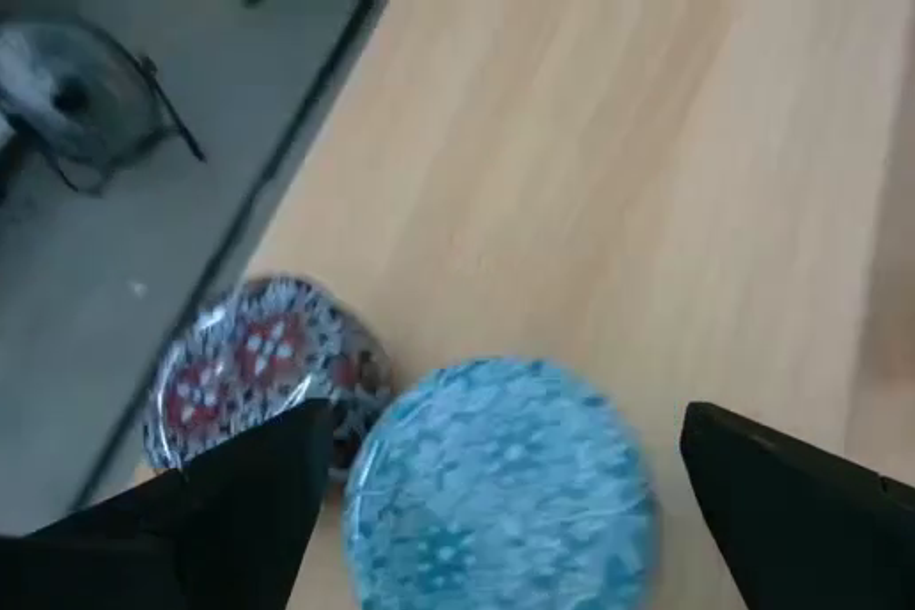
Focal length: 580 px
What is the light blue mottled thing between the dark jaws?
It is a round object with a shiny, blue patterned top, possibly a tin or container.
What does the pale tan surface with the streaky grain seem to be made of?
Light-coloured wood
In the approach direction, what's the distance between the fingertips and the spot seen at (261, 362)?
4.0 centimetres
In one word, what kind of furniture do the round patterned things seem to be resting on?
Table
